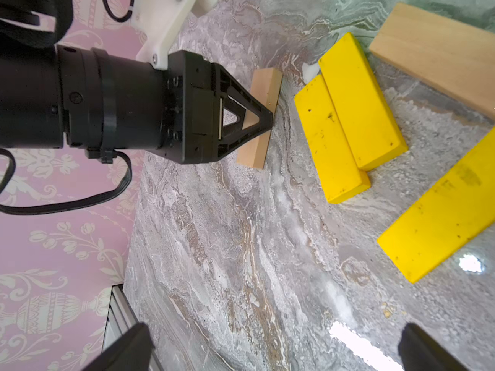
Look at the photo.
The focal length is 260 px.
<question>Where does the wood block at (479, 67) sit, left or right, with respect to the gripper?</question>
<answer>I'd say right.</answer>
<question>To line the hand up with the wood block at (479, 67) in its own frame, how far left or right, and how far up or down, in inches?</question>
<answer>Move the gripper 4.1in to the right and 3.3in up.</answer>
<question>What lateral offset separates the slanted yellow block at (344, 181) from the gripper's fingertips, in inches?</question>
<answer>1.9in to the right.</answer>
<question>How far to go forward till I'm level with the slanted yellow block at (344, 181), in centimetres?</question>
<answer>10.1cm along the approach axis.</answer>
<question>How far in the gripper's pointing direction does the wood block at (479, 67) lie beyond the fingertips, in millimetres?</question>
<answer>81mm more.</answer>
